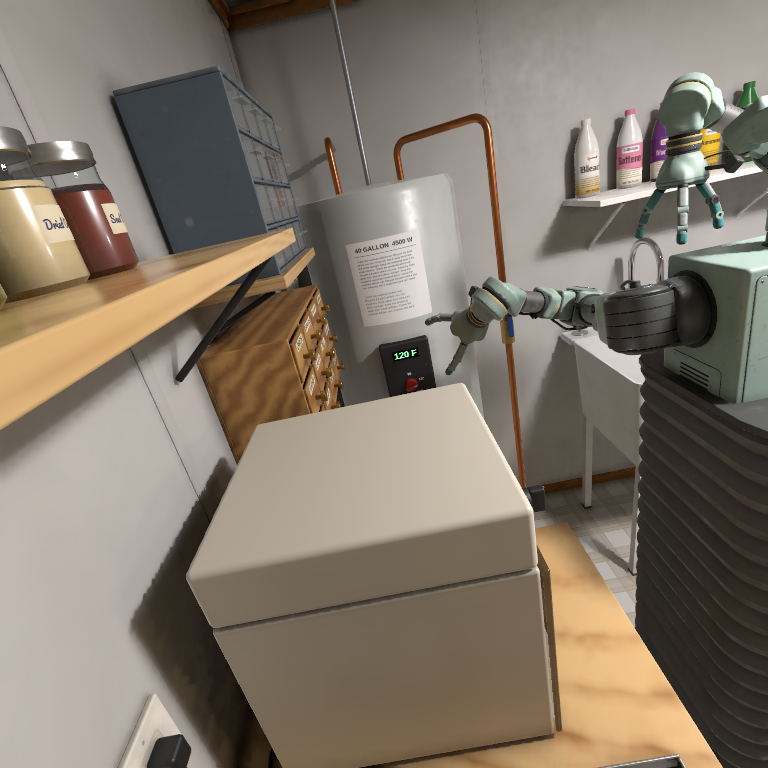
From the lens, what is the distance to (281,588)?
0.44 metres

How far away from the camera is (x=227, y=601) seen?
447mm

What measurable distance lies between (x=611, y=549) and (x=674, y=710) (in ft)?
4.88

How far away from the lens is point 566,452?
7.218ft

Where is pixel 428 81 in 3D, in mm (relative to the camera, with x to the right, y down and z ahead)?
(158, -1075, 1568)

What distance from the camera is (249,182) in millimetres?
687

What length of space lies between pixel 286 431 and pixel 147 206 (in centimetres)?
41.1

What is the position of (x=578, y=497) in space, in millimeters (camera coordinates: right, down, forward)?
(975, 569, 2211)

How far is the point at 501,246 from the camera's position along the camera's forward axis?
1.28m

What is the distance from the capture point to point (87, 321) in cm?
16.4

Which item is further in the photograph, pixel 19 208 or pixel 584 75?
pixel 584 75

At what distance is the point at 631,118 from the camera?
157.5 centimetres

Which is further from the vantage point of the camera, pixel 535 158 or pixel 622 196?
pixel 535 158

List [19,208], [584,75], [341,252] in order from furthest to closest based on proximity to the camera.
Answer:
1. [584,75]
2. [341,252]
3. [19,208]

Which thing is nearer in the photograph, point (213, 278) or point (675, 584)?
point (213, 278)

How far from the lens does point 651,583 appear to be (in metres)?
1.02

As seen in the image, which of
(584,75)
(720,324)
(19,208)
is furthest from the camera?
(584,75)

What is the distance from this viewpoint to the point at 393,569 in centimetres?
44.0

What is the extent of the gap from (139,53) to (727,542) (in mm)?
1298

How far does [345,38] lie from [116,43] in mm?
1078

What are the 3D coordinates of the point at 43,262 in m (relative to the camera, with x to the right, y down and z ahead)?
(-0.265, -0.094, 0.343)

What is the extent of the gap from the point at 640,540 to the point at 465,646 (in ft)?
2.43

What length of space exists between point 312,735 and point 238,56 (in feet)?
6.17
